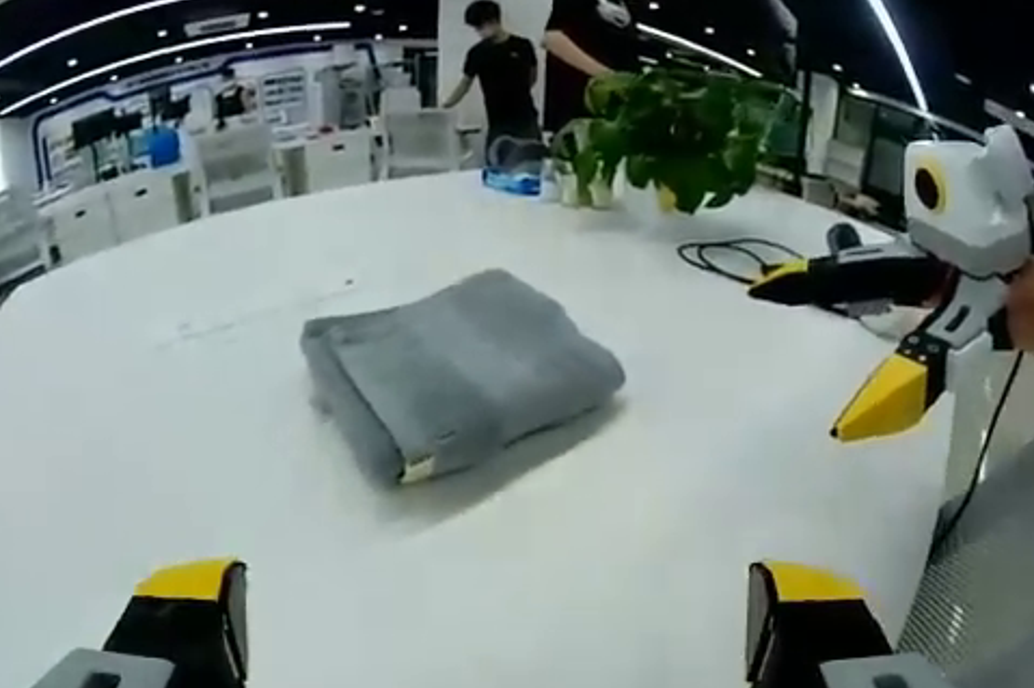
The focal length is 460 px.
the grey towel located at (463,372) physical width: 19 cm
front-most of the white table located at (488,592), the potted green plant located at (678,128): The white table
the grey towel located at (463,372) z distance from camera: 29 cm
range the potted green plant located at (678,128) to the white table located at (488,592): 69 cm
